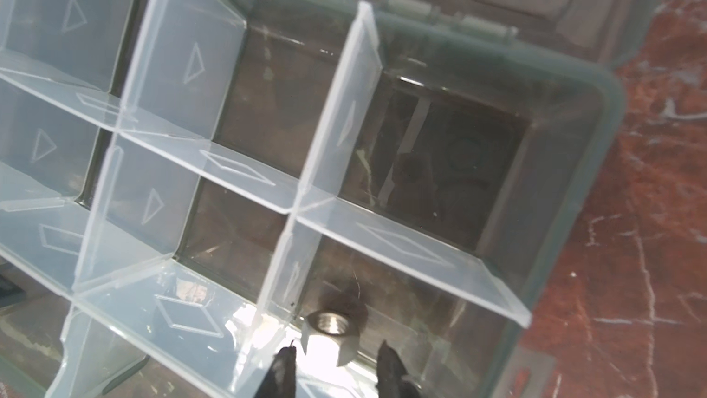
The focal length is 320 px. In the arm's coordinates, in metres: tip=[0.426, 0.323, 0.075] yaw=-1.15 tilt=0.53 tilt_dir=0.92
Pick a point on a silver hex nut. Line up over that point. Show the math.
Silver hex nut: pixel (328, 332)
Where the gripper would land: (362, 293)
Error right in the picture ≈ -0.012 m
Error up in the picture ≈ -0.013 m
Picture right, in the arm's axes = (cos(yaw), sin(yaw)) = (cos(-1.15), sin(-1.15)) = (0.408, -0.913)
Picture up, in the arm's axes = (-sin(yaw), cos(yaw)) = (0.913, 0.408)
Move = error right · picture right + error up · picture up = -0.012 · (0.408, -0.913) + (-0.013) · (0.913, 0.408) = (-0.017, 0.006) m
Target = tip + move = (0.426, 0.323) + (-0.017, 0.006) = (0.409, 0.329) m
Length of the move = √((-0.017)² + 0.006²) = 0.018 m
Lined up to begin with (within 0.02 m)? 0.018 < 0.02, so yes
